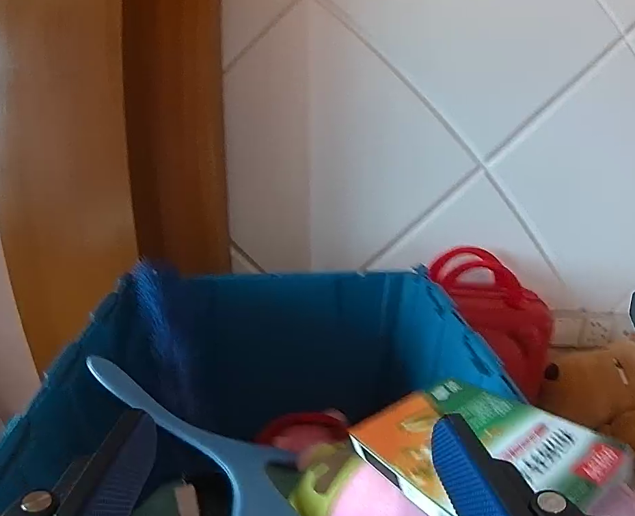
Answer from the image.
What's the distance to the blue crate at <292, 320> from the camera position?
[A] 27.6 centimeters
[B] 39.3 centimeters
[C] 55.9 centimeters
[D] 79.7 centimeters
C

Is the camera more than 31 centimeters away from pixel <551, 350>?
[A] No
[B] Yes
B

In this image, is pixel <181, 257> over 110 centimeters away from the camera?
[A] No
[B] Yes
A

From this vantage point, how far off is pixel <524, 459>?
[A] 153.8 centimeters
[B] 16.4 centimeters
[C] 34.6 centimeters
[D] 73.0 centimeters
B

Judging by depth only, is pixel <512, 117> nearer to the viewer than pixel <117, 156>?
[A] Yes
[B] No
B

